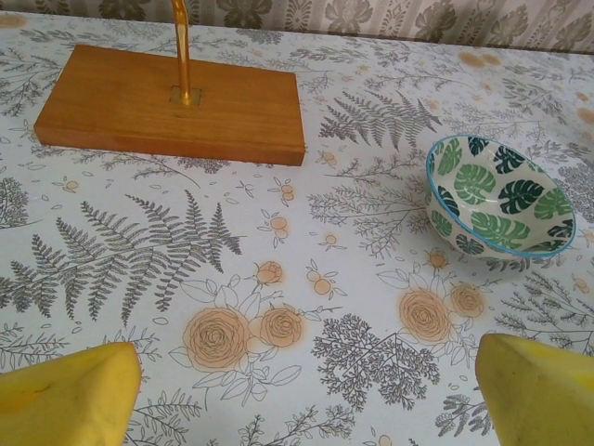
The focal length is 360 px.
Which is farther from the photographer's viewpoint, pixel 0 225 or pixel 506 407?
pixel 0 225

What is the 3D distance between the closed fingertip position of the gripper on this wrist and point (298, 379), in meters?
0.140

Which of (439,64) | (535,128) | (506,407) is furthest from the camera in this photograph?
(439,64)

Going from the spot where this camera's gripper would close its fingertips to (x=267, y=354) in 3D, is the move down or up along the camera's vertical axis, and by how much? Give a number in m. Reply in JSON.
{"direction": "down", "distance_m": 0.047}

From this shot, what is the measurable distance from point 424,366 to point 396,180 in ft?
0.558

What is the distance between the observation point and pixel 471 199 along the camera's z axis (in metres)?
0.330

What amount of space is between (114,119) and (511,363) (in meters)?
0.313

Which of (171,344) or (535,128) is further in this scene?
(535,128)

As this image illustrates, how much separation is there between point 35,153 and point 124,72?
0.107 meters

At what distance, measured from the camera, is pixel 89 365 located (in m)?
0.078

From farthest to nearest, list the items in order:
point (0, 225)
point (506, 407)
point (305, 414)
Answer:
1. point (0, 225)
2. point (305, 414)
3. point (506, 407)

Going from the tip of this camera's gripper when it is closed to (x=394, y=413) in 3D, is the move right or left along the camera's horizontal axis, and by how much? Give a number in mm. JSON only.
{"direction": "right", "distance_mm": 56}

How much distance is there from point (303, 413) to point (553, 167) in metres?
0.391

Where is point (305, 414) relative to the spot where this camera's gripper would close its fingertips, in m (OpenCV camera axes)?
(0.001, 0.077, 0.115)

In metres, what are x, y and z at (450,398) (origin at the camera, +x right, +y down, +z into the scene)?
(0.097, 0.112, 0.231)

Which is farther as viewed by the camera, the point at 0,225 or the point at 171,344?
the point at 0,225

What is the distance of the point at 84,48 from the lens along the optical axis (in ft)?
1.107

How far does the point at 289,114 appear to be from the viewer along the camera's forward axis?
0.340 meters

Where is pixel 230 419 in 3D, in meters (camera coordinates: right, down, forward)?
(-0.039, 0.109, 0.200)

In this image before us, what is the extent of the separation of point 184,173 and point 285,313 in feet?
0.469

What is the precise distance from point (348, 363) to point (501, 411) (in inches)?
6.13

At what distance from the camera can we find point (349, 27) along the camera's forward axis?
50.3 cm

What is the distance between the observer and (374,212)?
0.313 meters

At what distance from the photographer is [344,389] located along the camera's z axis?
0.221 metres

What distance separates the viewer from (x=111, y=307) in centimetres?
22.3

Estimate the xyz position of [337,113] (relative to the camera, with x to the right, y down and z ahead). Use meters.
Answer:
(0.040, -0.117, 0.386)

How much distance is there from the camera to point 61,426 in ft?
0.220
